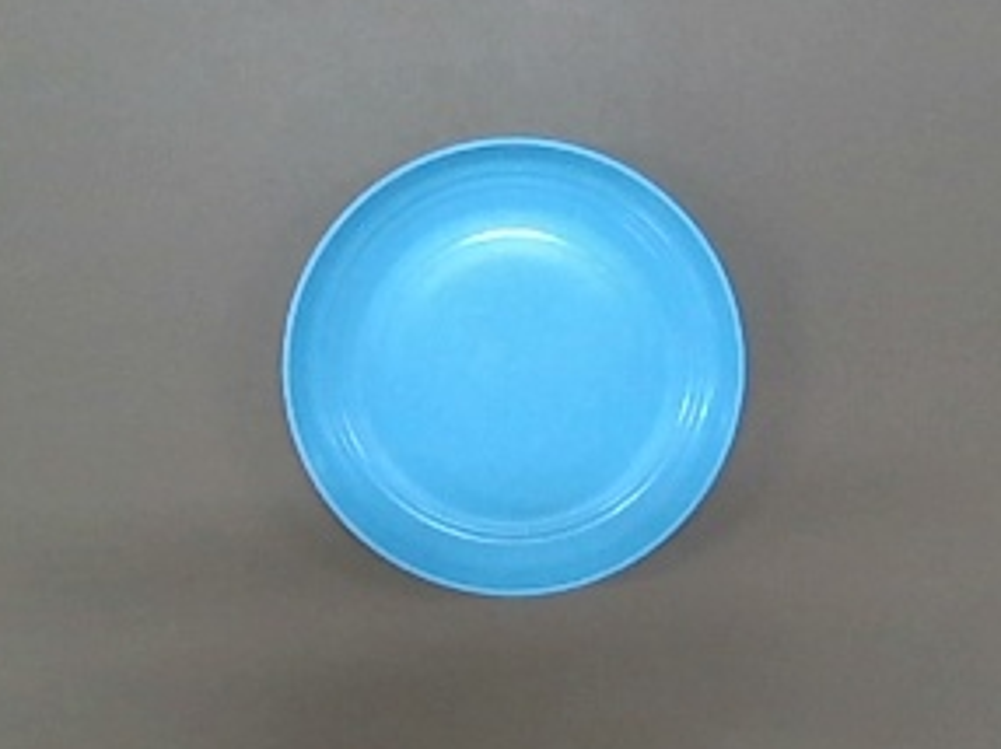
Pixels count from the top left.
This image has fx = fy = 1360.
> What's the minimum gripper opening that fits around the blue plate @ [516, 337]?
19.6 cm.
